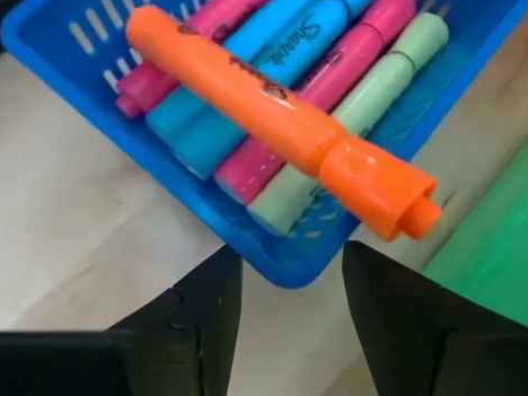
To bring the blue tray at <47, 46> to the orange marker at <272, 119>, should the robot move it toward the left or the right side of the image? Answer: Right.
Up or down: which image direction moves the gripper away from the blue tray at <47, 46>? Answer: Down.
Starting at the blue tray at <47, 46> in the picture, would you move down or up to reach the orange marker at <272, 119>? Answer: Down.
